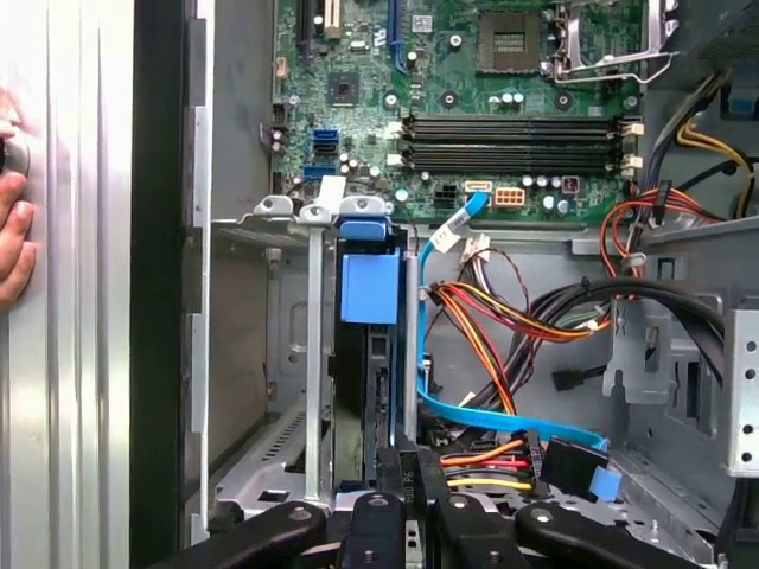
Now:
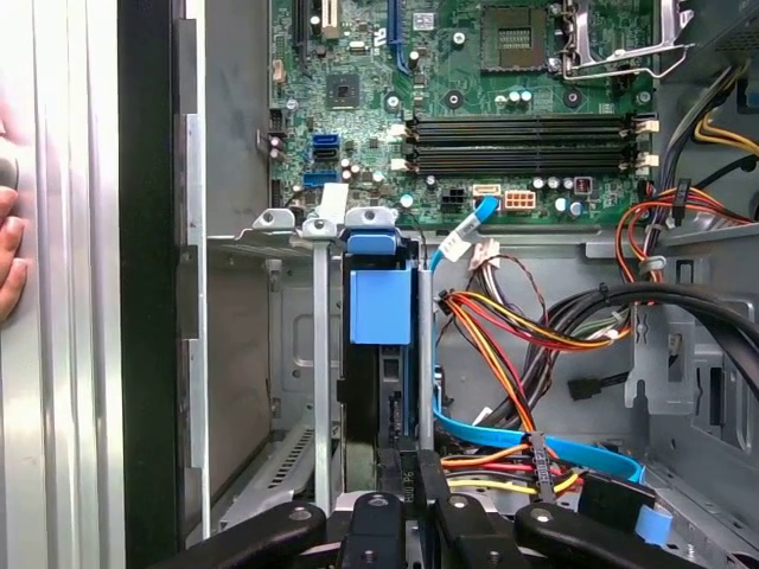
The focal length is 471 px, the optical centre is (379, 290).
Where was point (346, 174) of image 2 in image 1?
[345, 168]
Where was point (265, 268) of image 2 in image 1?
[265, 257]
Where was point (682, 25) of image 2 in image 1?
[667, 34]
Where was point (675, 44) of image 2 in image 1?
[660, 52]
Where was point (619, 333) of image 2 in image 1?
[599, 325]
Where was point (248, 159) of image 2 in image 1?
[251, 151]
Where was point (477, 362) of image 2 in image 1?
[466, 353]
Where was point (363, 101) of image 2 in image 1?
[362, 98]
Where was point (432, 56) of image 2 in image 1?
[429, 57]
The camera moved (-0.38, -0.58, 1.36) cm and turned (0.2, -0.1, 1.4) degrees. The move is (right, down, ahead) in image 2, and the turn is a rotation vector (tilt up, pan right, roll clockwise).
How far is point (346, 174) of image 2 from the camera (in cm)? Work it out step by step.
Same point in image 1: (345, 168)
Lens distortion: small
Without the rotation = (345, 168) rotated by (-0.2, 0.1, -1.4) degrees = (343, 171)
Shift in x = 343 - 346 = -3 px, too small to triangulate
Estimated depth: about 29.8 cm
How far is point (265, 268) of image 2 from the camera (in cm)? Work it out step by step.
Same point in image 1: (265, 257)
Lens distortion: small
Without the rotation = (265, 257) rotated by (-0.2, 0.1, -1.4) degrees = (265, 261)
Shift in y = 261 - 268 = -7 px, too small to triangulate
Estimated depth: about 31.3 cm
